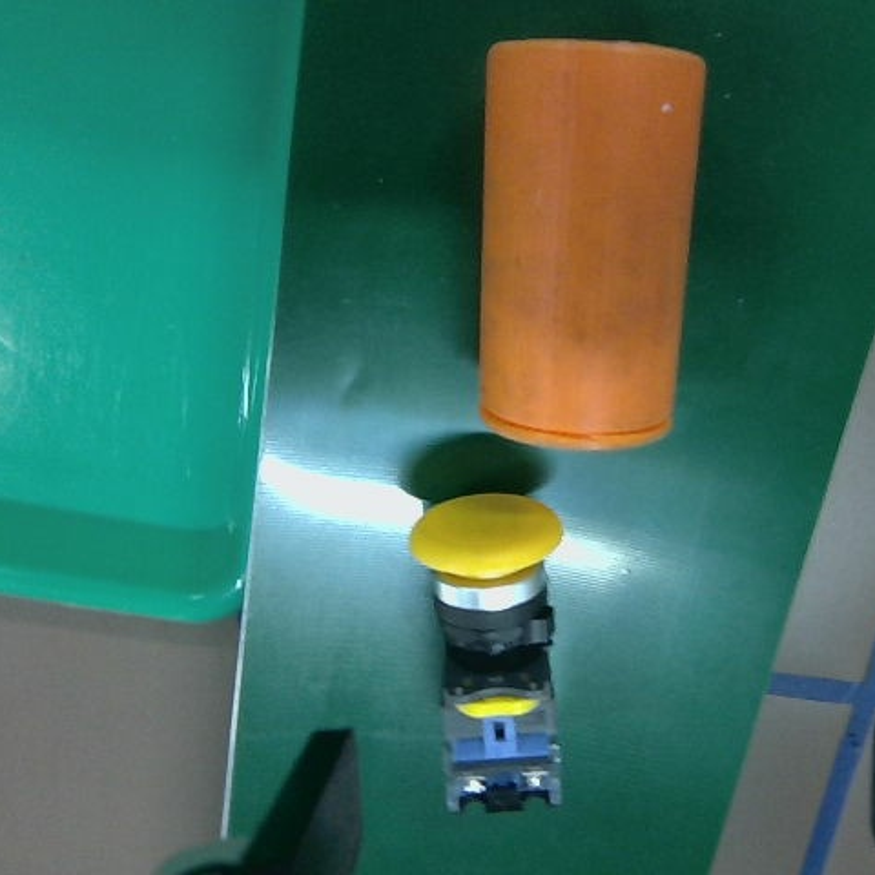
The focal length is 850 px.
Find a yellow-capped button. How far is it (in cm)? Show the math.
Pixel: (489, 536)
Endpoints: (411, 536), (560, 536)
Size in the image = 560 − 411 = 149 px
Actual size ≈ 3.8 cm
Distance from the camera = focal length × actual size ÷ size in the image = 850 × 3.8 ÷ 149 = 21.7 cm
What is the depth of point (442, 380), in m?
0.21
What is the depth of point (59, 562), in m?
0.28
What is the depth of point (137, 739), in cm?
32.3
